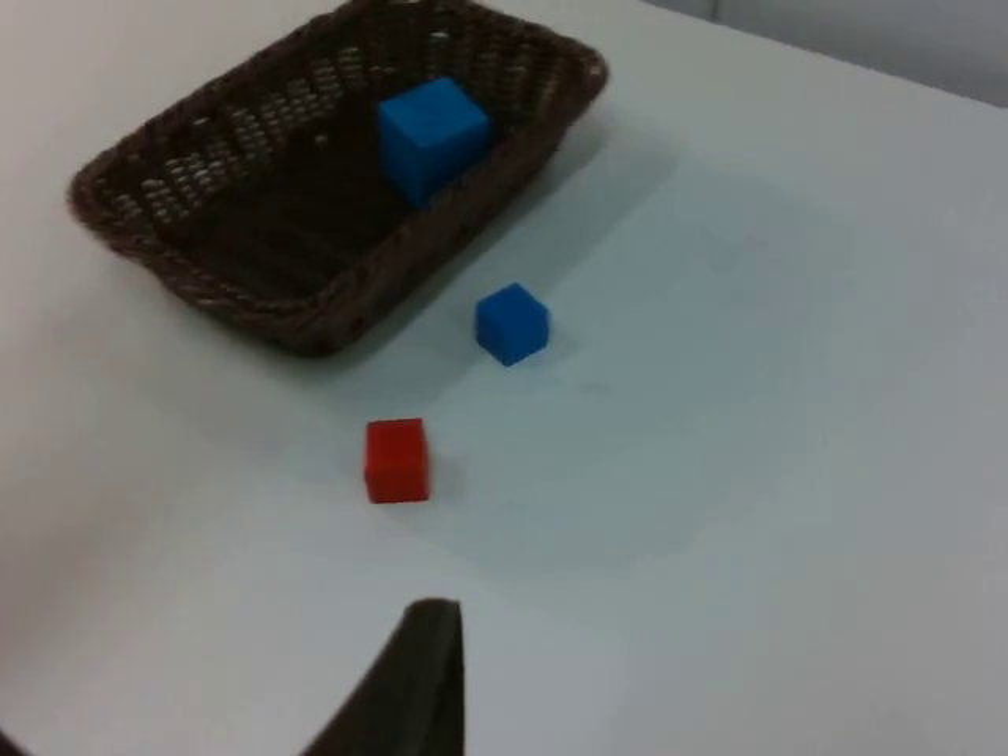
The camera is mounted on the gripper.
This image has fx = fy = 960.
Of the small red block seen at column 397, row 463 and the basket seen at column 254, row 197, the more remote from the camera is the basket.
